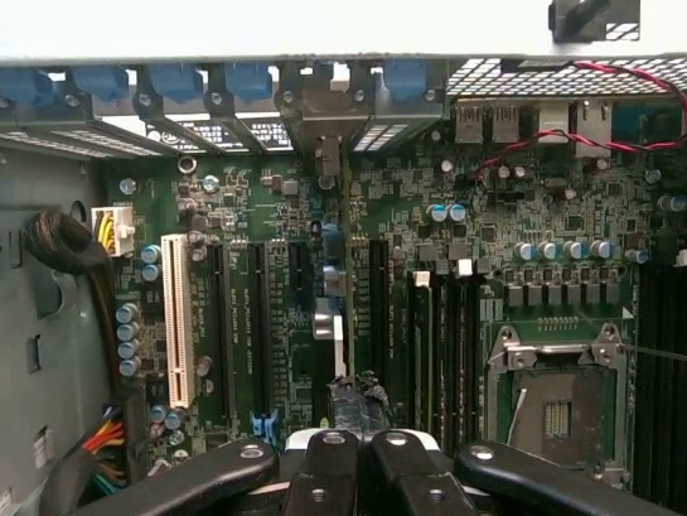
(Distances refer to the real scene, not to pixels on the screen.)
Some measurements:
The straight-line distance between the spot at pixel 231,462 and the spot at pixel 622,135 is 24.9 centimetres.
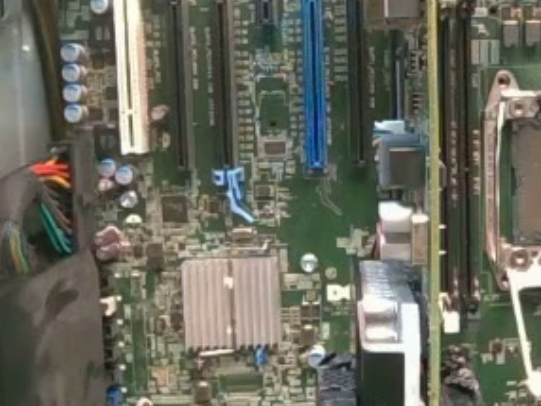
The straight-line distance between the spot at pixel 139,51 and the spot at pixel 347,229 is 12.5 centimetres.
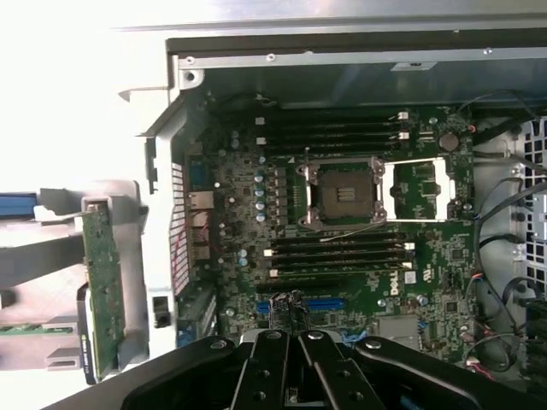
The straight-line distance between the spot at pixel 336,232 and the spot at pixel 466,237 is 14.5 centimetres.
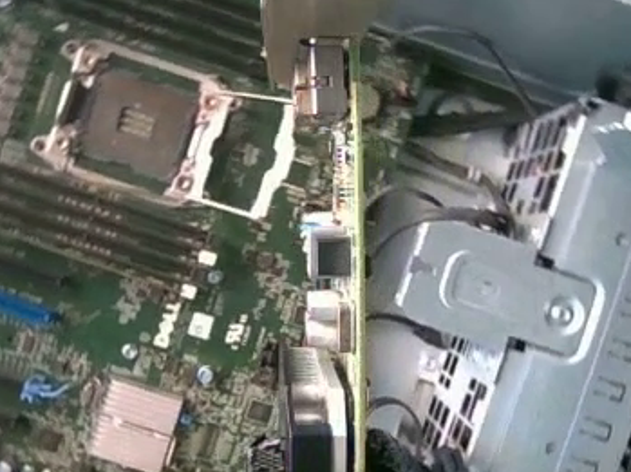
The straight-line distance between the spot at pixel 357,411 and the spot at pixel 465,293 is 19.4 centimetres.
